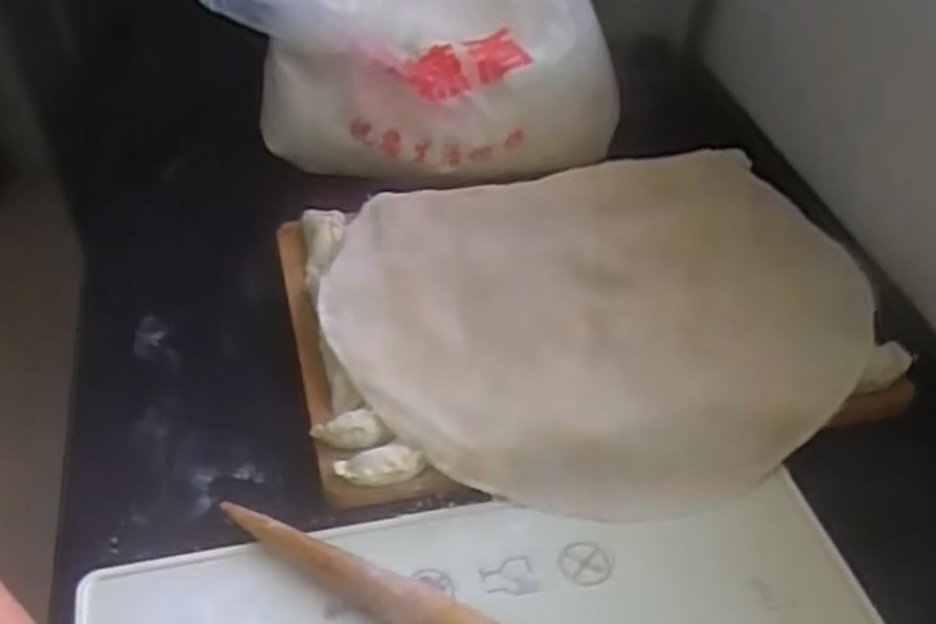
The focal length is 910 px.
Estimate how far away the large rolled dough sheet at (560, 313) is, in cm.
64.5
